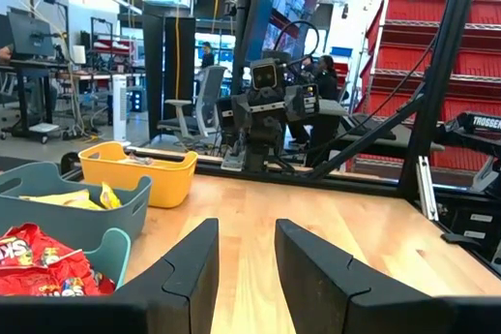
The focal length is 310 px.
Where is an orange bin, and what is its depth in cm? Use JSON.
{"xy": [108, 167], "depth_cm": 53.9}
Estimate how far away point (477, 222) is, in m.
0.741
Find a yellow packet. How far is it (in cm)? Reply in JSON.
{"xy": [108, 198], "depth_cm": 42.8}
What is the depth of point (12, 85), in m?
4.366
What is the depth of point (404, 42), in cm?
231.1
